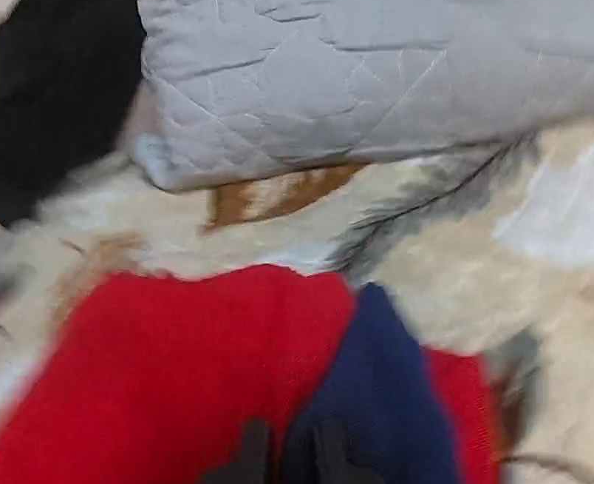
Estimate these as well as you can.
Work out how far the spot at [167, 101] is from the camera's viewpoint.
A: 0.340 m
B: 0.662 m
A
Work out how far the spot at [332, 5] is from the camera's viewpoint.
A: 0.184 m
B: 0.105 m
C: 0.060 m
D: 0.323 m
D
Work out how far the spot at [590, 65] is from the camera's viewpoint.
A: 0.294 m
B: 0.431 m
A
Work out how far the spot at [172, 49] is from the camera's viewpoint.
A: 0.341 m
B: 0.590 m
A
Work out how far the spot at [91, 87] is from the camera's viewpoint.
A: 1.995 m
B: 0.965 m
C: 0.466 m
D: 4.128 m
C
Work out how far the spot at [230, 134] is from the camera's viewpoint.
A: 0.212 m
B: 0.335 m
B
